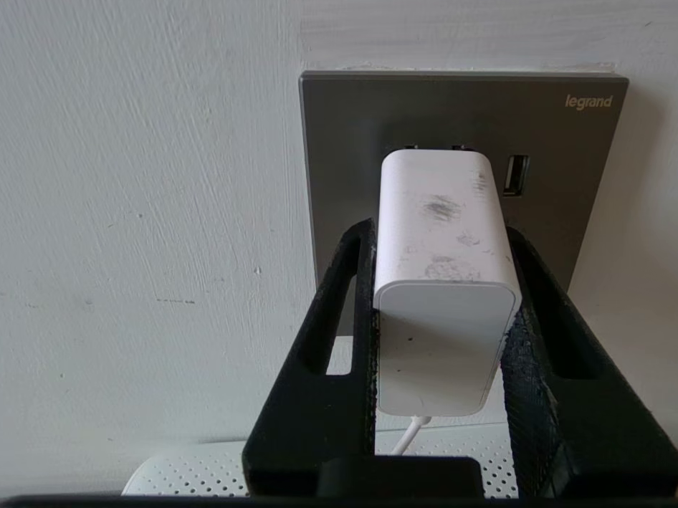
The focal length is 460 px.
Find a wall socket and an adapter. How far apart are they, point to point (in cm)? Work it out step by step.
Wall socket: pixel (464, 135), depth ≈ 12.9 cm
Adapter: pixel (443, 278), depth ≈ 9.3 cm
Gap across the image ≈ 3.9 cm
Depth gap = 12.9 - 9.3 = 3.6 cm
Total distance = √(gap across the image² + depth gap²) = √(3.9² + 3.6²) = 5.3 cm
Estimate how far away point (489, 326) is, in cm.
10.1
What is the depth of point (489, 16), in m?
0.12
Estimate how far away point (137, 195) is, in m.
0.14
